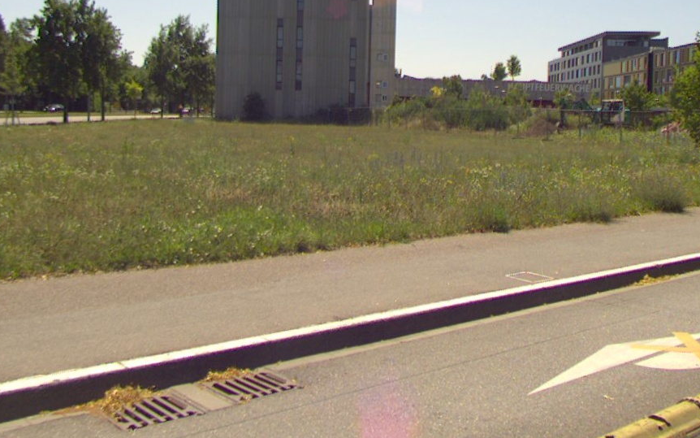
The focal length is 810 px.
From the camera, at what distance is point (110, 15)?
2932 inches

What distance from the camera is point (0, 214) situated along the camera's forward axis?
7.92 m

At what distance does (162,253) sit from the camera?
7.45 m

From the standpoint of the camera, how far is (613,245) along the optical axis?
9447 mm

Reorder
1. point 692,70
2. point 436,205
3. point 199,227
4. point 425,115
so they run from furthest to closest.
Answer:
1. point 425,115
2. point 692,70
3. point 436,205
4. point 199,227

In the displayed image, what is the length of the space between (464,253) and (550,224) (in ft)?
8.99

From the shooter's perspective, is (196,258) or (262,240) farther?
(262,240)

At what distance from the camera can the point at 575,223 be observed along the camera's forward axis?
36.3 ft

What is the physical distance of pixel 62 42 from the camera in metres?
65.4

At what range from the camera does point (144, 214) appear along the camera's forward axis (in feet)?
26.4

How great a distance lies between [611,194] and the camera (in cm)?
1193

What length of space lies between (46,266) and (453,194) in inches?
228

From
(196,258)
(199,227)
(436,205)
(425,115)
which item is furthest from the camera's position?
(425,115)

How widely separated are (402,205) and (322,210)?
140 centimetres

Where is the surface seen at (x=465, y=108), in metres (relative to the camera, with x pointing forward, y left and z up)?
(74.84, -10.80, 9.94)

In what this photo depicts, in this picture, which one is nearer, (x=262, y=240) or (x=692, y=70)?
(x=262, y=240)

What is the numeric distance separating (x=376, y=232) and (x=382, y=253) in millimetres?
729

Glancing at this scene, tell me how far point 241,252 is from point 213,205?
206cm

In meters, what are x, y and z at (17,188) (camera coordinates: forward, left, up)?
(11.74, 4.88, 0.43)

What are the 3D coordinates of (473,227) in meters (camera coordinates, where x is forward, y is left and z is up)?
(10.09, -1.52, -0.09)

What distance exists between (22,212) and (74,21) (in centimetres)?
5934

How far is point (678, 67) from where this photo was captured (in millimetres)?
30313

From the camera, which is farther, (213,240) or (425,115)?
(425,115)
